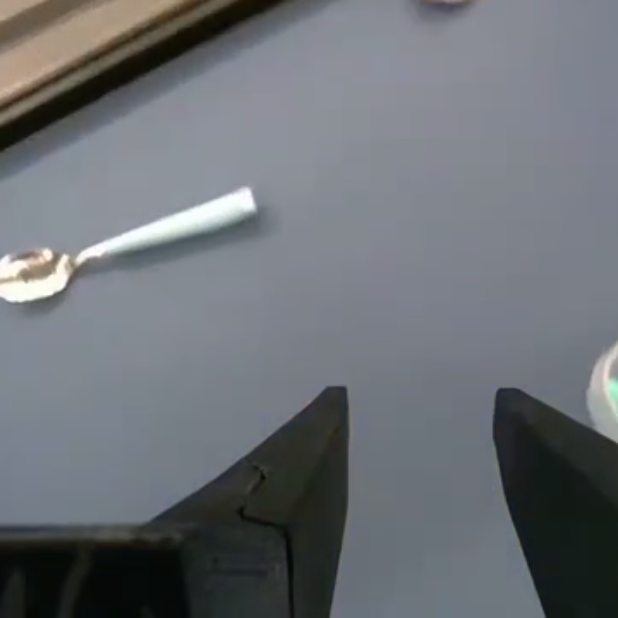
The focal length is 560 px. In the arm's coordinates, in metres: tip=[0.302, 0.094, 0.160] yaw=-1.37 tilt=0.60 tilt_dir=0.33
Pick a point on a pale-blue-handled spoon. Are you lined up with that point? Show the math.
Pale-blue-handled spoon: pixel (131, 244)
Where the gripper would land if it went straight down: (428, 435)
Gap right in the image ~ -0.162 m
Gap up in the image ~ 0.105 m
Image right, in the arm's axes = (cos(yaw), sin(yaw)) = (cos(-1.37), sin(-1.37)) = (0.199, -0.980)
Image up, in the arm's axes = (-sin(yaw), cos(yaw)) = (0.980, 0.199)
Move = gap right * image right + gap up * image up = -0.162 * (0.199, -0.980) + 0.105 * (0.980, 0.199) = (0.071, 0.180) m
New position = tip + move = (0.302, 0.094) + (0.071, 0.180) = (0.373, 0.274) m
Length of the move = sqrt(0.071**2 + 0.180**2) = 0.193 m
Lined up (within 0.02 m)? 0.193 >= 0.02, so no
